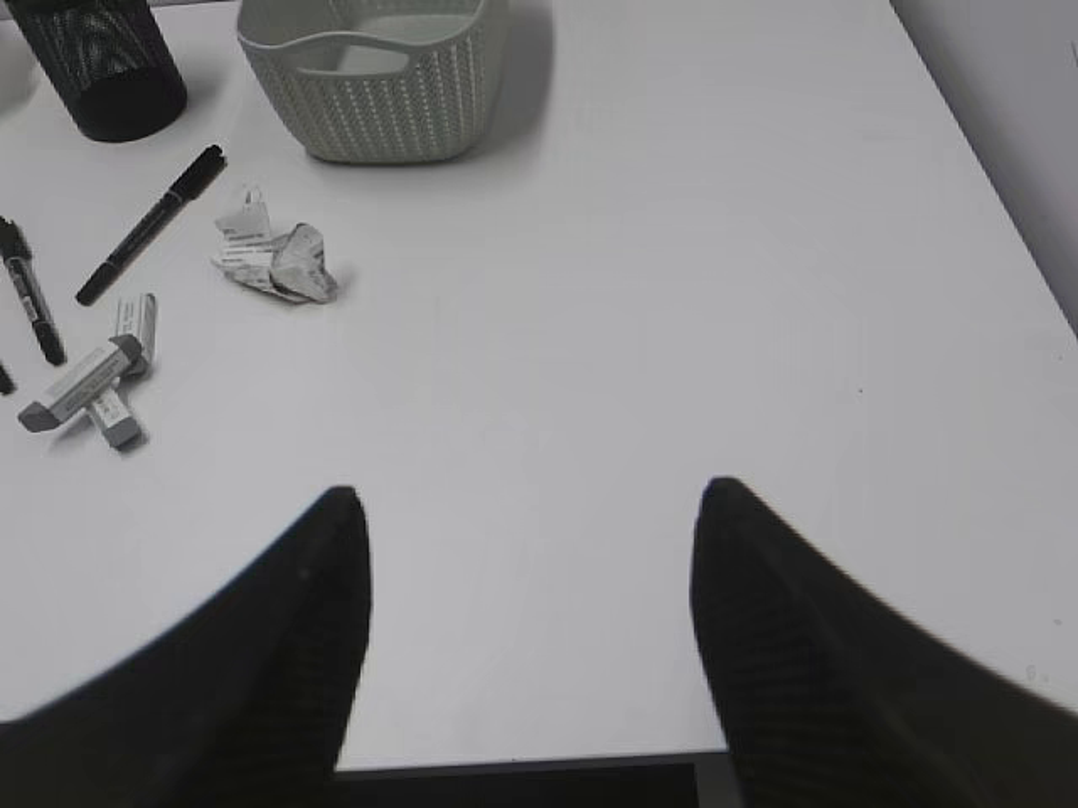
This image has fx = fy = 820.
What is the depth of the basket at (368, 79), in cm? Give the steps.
Real size ~ 14.0 cm
Opposite edges: (260, 81), (497, 81)
Size in pixels = 497 - 260 = 237 px
Distance from the camera = focal length * real size / size in pixels = 820 * 14.0 / 237 = 48.4 cm
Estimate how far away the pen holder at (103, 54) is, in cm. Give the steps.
Real size ~ 7.6 cm
Opposite edges: (50, 80), (158, 29)
Size in pixels = sqrt((158 - 50)**2 + (80 - 29)**2) = 119 px
Distance from the camera = focal length * real size / size in pixels = 820 * 7.6 / 119 = 52.4 cm
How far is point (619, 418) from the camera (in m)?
0.406
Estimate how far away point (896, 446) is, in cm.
38.7
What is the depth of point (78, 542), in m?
0.385
